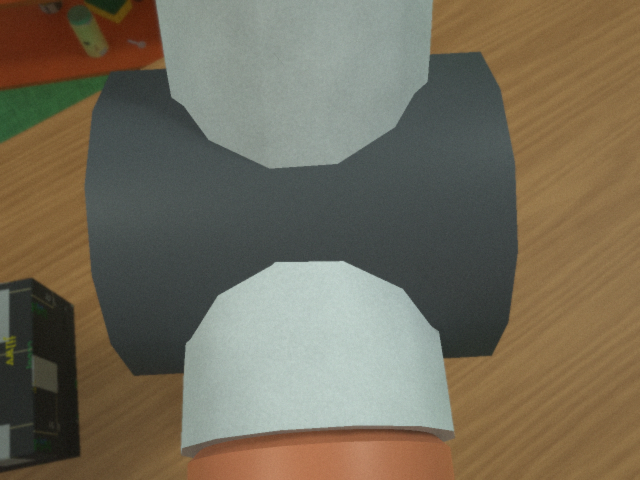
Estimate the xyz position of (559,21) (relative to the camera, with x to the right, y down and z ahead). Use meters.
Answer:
(0.230, -0.210, 0.577)

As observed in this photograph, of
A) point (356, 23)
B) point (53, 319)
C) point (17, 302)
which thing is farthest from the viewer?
point (53, 319)

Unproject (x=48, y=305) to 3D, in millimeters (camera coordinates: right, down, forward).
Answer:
(-195, 47, 432)

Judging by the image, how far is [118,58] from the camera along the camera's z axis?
167.1 cm

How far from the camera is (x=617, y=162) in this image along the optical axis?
521mm

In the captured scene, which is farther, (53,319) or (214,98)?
(53,319)

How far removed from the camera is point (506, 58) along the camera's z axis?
0.563m

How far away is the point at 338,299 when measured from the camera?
0.141 metres

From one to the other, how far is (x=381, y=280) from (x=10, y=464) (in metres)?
0.364

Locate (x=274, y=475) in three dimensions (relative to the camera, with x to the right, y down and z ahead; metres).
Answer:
(-0.010, 0.050, 0.127)

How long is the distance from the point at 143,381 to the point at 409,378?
364 millimetres

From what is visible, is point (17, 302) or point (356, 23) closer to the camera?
point (356, 23)

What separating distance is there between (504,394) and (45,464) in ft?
1.122

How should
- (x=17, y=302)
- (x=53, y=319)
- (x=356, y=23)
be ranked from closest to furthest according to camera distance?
(x=356, y=23) < (x=17, y=302) < (x=53, y=319)

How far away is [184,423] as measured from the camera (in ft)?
0.483

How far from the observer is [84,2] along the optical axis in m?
1.707

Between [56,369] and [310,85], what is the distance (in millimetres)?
367

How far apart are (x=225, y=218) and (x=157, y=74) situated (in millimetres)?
50

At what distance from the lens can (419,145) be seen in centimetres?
14.6

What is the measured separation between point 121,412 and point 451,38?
1.440 ft

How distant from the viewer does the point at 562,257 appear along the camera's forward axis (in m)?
0.490

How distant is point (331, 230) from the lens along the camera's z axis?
14.4 cm

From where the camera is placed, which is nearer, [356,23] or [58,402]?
[356,23]
